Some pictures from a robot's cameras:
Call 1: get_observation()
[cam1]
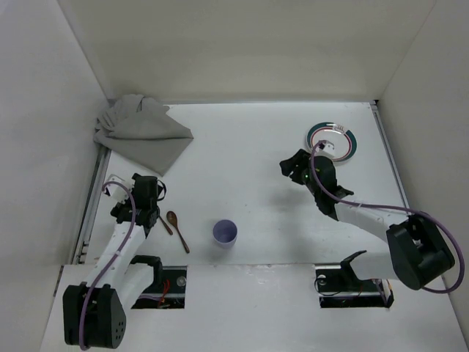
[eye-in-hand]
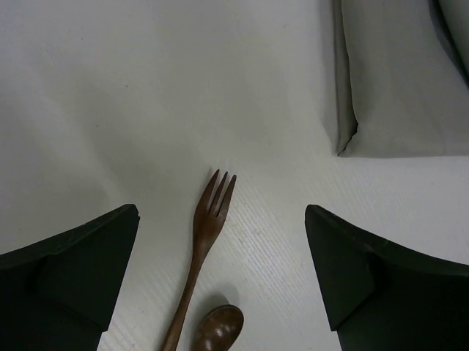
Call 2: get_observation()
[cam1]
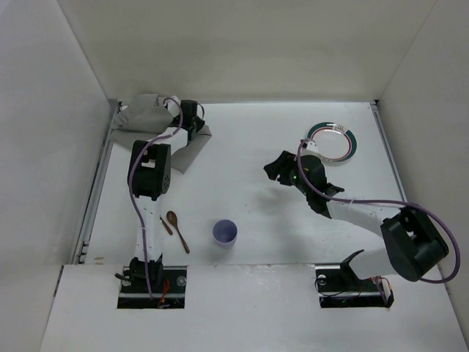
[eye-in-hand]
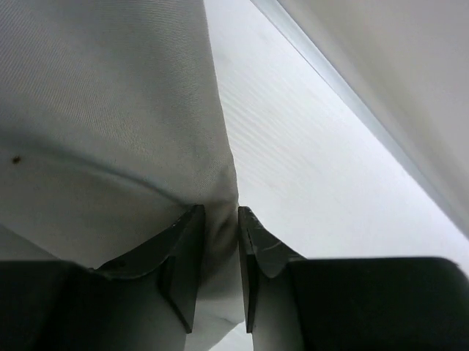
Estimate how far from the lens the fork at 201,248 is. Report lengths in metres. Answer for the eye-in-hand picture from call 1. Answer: 0.213 metres
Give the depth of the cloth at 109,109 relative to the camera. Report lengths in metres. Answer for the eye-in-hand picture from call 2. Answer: 0.136 metres
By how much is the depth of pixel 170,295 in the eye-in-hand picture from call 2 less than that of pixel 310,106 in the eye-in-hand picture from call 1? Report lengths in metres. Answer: 0.177 metres
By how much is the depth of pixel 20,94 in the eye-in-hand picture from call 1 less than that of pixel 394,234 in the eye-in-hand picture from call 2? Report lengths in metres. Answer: 0.090 metres
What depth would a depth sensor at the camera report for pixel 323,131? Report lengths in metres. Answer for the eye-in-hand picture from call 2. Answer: 0.221 metres
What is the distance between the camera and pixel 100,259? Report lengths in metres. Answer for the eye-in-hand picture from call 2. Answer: 0.139 metres
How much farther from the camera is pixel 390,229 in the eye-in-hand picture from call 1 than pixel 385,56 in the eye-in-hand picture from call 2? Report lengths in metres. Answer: 0.073 metres
